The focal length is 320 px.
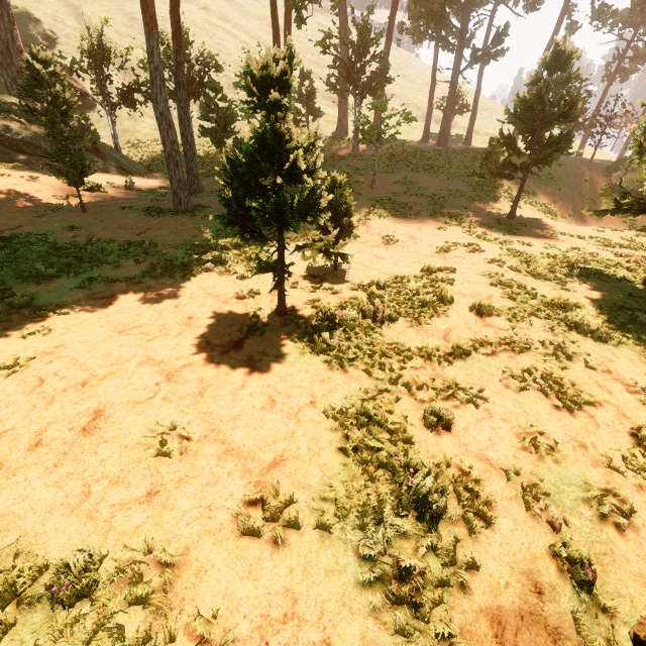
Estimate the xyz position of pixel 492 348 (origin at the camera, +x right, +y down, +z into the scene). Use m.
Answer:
(4.30, 0.65, 8.22)

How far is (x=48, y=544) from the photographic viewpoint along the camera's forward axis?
3.59 metres

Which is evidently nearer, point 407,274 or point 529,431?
point 529,431

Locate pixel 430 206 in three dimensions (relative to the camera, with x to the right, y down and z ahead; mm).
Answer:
(7228, -7839, 21719)

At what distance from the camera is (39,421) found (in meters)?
5.16

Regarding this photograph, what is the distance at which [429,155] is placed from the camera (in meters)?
29.3

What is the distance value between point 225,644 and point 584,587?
4.44 m

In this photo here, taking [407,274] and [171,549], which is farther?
[407,274]

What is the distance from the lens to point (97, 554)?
11.6 ft

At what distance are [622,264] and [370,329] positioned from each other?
456 inches

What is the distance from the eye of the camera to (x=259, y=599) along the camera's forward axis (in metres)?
3.51

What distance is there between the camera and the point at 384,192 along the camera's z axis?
75.2 ft

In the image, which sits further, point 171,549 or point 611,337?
point 611,337

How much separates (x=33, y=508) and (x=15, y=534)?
310 mm

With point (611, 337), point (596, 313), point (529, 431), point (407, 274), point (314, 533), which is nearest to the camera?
point (314, 533)

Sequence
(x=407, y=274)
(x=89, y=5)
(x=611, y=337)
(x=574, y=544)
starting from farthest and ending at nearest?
(x=89, y=5)
(x=407, y=274)
(x=611, y=337)
(x=574, y=544)

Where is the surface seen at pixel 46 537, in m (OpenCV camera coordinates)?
(-3.13, 2.43, 3.66)

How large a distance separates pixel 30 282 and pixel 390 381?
11.8 m

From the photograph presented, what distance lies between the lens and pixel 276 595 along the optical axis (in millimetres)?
3557

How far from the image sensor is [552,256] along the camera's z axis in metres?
13.7

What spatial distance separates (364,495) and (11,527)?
4317 millimetres

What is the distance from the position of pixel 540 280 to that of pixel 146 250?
1582 cm

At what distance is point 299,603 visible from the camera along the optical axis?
3512mm
